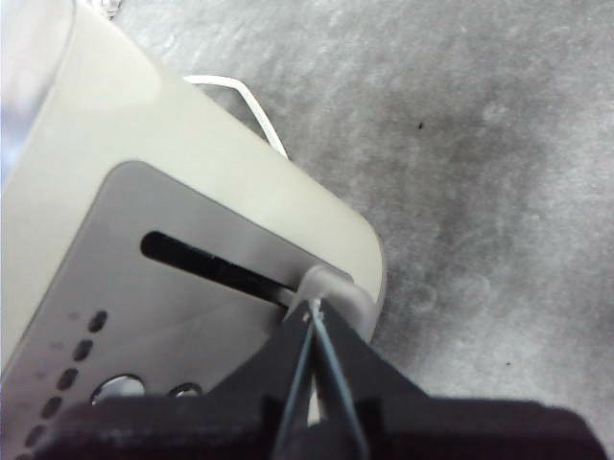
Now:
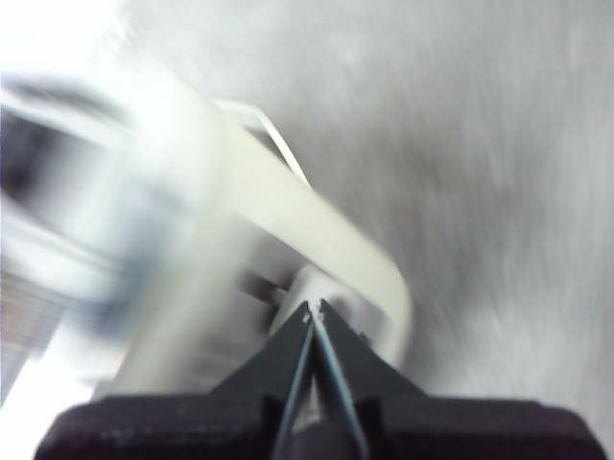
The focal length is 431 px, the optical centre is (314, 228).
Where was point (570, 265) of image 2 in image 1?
[570, 215]
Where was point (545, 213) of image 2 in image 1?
[541, 158]
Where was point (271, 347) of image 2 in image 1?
on the gripper
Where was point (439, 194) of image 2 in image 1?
[424, 146]
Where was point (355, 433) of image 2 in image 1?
on the gripper
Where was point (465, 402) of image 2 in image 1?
on the gripper
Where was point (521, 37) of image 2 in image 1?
out of view
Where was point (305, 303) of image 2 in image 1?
on the gripper
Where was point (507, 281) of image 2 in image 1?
[498, 237]
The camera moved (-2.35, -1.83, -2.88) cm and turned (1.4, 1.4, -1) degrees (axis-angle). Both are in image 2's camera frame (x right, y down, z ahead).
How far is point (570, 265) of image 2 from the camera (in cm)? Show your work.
Match in image 1: (570, 215)
Lens distortion: small
With the camera's turn undone = (570, 215) rotated by (-1.4, -1.4, 1) degrees = (556, 230)
Parallax in y = 230 - 265 = -35 px
Pixels from centre = 230 - 228 = 2 px
Depth = (focal length · move down - pixels from centre · move ahead) / parallax = (431 · (-1.83) - 2 · (-2.88)) / (-35) = (-788.73 - (-5.76)) / (-35) = -782.97 / (-35) = 22.4 cm
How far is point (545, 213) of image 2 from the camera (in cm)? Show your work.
Match in image 1: (541, 158)
Lens distortion: small
With the camera's turn undone = (541, 158) rotated by (-1.4, -1.4, 1) degrees = (528, 173)
Parallax in y = 173 - 213 = -40 px
Pixels from centre = 173 - 228 = -55 px
Depth = (focal length · move down - pixels from centre · move ahead) / parallax = (431 · (-1.83) - (-55) · (-2.88)) / (-40) = (-788.73 - 158.4) / (-40) = -947.13 / (-40) = 23.7 cm
